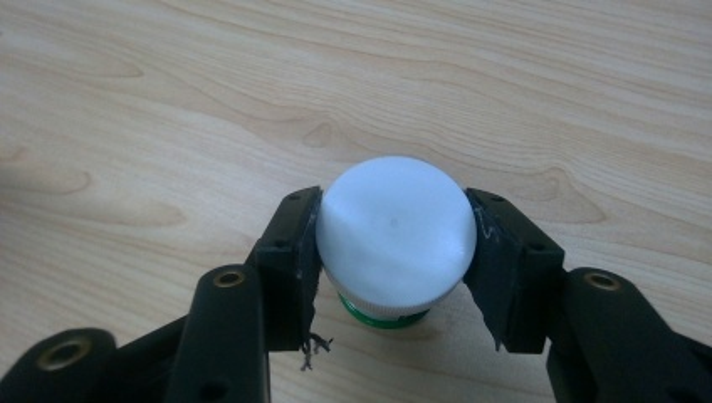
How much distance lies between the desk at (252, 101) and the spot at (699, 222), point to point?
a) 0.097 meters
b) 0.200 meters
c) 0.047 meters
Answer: b
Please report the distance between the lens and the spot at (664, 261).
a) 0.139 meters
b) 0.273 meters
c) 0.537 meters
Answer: a
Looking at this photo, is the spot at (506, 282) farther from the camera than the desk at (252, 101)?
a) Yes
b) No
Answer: b
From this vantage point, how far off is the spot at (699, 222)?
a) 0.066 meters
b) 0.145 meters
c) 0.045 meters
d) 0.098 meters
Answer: b
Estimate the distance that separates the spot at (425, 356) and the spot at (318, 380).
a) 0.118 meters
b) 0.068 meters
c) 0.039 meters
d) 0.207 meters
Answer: c
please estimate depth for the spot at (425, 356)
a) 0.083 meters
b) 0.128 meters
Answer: b
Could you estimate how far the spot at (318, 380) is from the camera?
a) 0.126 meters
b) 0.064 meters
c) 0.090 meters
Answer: a
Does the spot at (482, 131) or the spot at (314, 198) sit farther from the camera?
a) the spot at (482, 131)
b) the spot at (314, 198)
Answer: a
